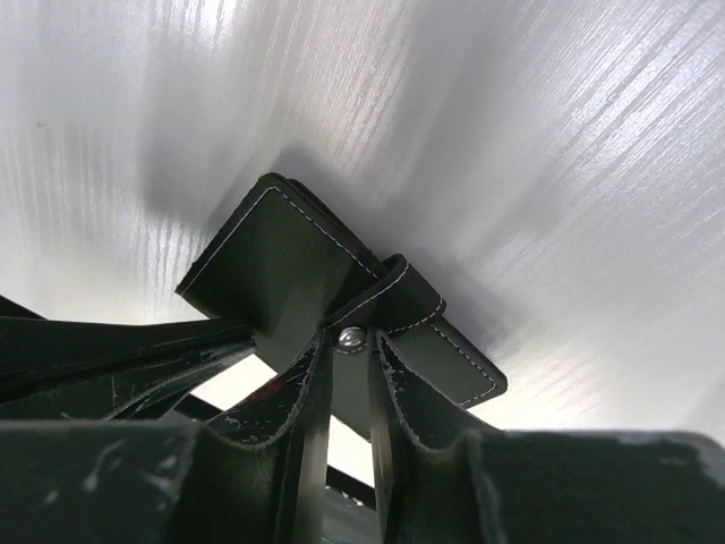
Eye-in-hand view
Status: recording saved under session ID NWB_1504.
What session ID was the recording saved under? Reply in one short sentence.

The recording was saved under session ID NWB_1504.

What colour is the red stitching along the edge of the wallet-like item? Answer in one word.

White

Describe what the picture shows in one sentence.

Dark gripper fingers reach over a dark, wallet-like item with a strap, lying on a shiny pale grey surface.

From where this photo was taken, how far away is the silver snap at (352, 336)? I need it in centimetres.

Looking through the camera, the silver snap at (352, 336) is about 14.7 cm away.

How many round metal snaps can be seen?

There is one round metal snap in view.

